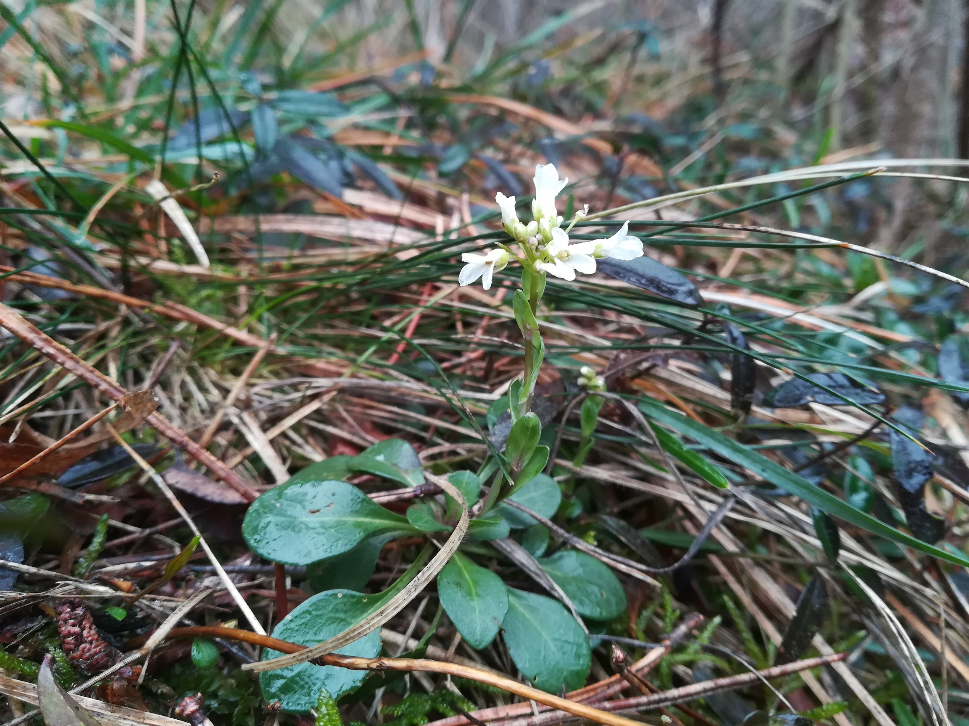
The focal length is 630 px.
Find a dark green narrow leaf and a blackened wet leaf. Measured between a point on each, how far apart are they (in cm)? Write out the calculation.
Dark green narrow leaf: at (803, 621), depth ~ 11.1 cm
Blackened wet leaf: at (913, 475), depth ~ 10.7 cm
Gap in the image plane ~ 3.1 cm
Depth gap = 11.1 - 10.7 = 0.4 cm
Total distance = sqrt(gap in the image plane**2 + depth gap**2) = sqrt(3.1**2 + 0.4**2) = 3.1 cm
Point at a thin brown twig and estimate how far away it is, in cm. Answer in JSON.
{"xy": [237, 391], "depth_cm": 13.4}
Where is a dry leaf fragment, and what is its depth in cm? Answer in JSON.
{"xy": [177, 219], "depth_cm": 14.8}
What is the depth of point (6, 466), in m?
0.10
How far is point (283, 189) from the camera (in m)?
0.18
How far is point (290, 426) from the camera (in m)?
0.13
